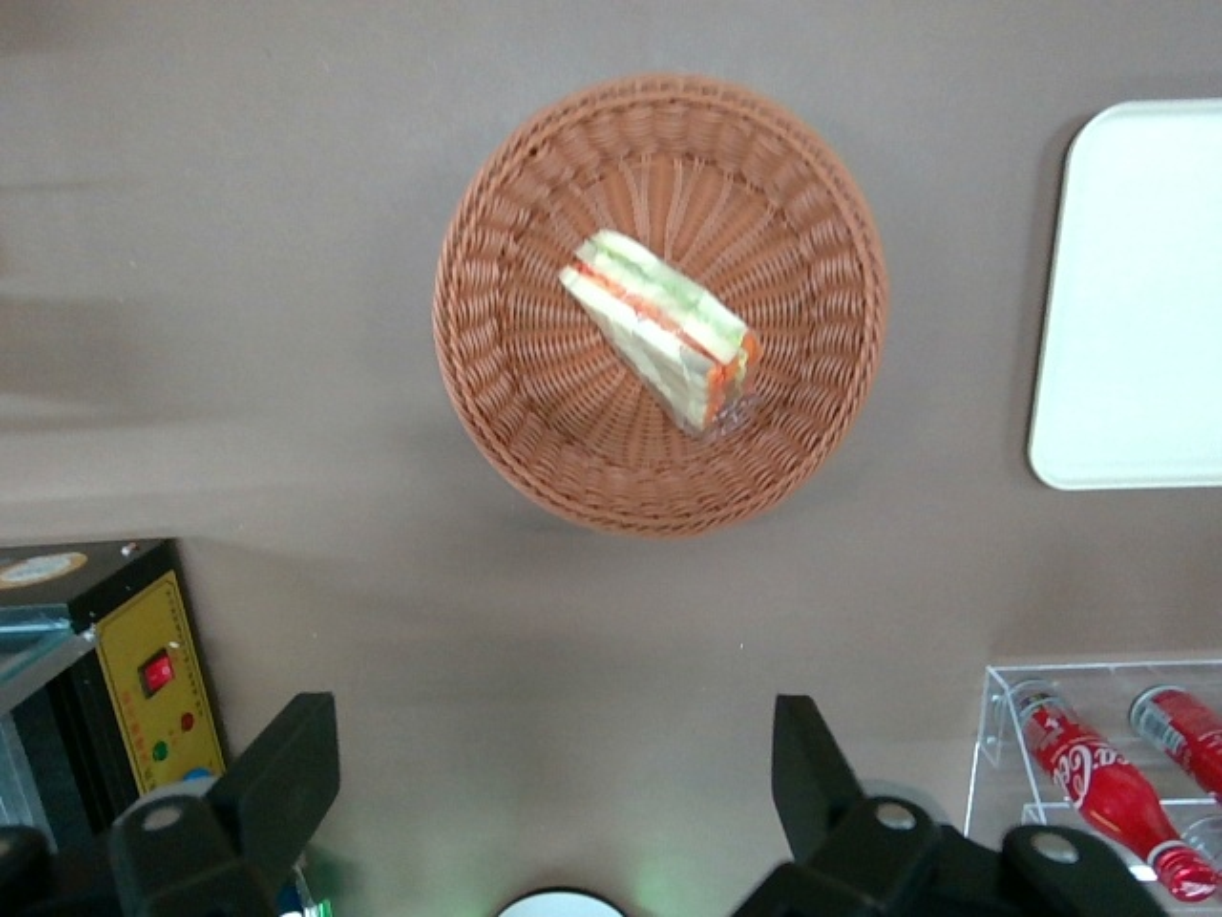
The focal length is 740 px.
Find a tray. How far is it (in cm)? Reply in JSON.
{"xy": [1125, 289], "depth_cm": 52.2}
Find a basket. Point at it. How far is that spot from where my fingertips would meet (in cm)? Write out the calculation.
Where the fingertips would meet: at (561, 705), depth ≈ 16.3 cm
Basket: at (501, 409), depth ≈ 51.7 cm
Forward = object depth − fingertip depth = 51.7 − 16.3 = 35.4 cm
Right of the fingertips ≈ -6.8 cm
Down from the fingertips ≈ -9.3 cm
Straight-line distance = √(forward² + right² + down²) = √(35.4² + (-6.8)² + (-9.3)²) = 37.2 cm
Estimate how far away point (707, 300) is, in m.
0.427
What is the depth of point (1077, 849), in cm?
9.3
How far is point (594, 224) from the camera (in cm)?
50.5
